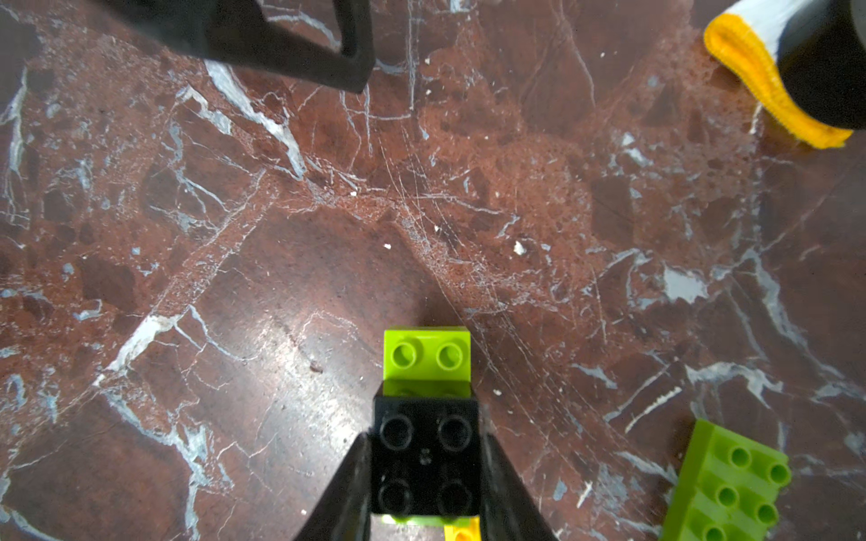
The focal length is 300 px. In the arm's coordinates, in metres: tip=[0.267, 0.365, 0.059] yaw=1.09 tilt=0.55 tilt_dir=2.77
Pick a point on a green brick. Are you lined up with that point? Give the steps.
Green brick: at (735, 474)
Spot straight below the gripper: (426, 444)
Offset right in the picture ~ 0.129 m
Offset up in the picture ~ -0.025 m
Picture right, in the arm's axes = (cos(yaw), sin(yaw)) = (cos(1.09), sin(1.09)) = (0.462, 0.887)
Picture up, in the arm's axes = (-sin(yaw), cos(yaw)) = (-0.887, 0.462)
Move = offset right * picture right + offset up * picture up = 0.129 * (0.462, 0.887) + (-0.025) * (-0.887, 0.462) = (0.082, 0.103) m
Target = tip + move = (0.267, 0.365) + (0.082, 0.103) = (0.349, 0.468) m
Distance to move = sqrt(0.082**2 + 0.103**2) = 0.132 m
Lined up (within 0.02 m)? 0.132 >= 0.02, so no
